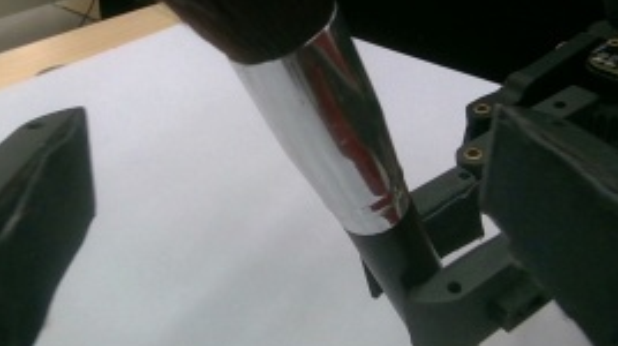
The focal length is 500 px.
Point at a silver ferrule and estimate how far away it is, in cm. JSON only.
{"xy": [310, 88], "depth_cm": 8.7}
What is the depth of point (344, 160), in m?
0.096
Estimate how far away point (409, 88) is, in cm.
45.1
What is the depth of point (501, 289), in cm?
11.7
